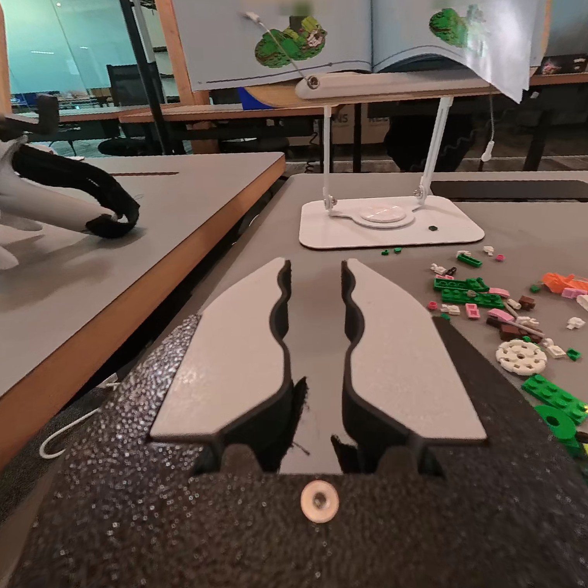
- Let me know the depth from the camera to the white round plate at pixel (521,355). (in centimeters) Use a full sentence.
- The z-distance from the camera to the white round plate at pixel (521,355) is 20.3 centimeters.
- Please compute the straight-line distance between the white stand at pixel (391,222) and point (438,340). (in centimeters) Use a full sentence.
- The distance separating the white stand at pixel (391,222) and point (438,340) is roughly 33.9 centimeters.
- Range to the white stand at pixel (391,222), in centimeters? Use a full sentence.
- The white stand at pixel (391,222) has a depth from the camera of 39.3 centimeters.
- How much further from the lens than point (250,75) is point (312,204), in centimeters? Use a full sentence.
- With point (250,75) set to zero depth, point (312,204) sits at 17.6 centimeters.
